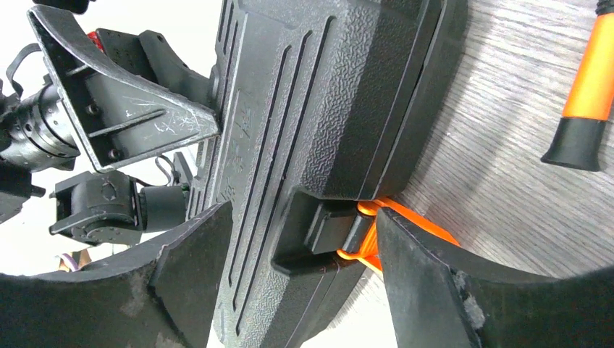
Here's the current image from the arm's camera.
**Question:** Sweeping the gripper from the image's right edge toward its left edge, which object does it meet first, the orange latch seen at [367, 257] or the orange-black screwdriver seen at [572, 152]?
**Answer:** the orange-black screwdriver

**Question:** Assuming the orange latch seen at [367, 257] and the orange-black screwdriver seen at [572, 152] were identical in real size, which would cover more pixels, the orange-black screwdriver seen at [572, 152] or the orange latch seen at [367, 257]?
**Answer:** the orange-black screwdriver

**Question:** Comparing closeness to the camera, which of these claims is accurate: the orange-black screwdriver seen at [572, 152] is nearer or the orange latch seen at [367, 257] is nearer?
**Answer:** the orange-black screwdriver is nearer

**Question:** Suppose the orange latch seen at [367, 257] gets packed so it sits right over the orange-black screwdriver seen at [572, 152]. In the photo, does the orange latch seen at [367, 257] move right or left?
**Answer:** right

